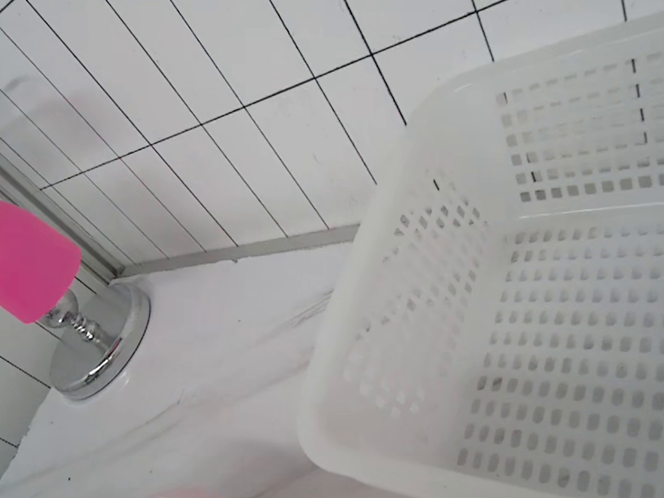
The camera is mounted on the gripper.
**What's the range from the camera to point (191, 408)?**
Roughly 50.9 centimetres from the viewpoint.

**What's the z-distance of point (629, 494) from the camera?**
It's roughly 27.3 centimetres from the lens.

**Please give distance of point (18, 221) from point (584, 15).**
They're about 45.7 centimetres apart.

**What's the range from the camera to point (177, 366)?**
56.0 centimetres or so.

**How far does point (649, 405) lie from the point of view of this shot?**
The depth is 29.9 centimetres.

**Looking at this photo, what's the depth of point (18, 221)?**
47.8 centimetres from the camera.

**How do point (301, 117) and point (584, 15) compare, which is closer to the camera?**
Point (584, 15), by the look of it.

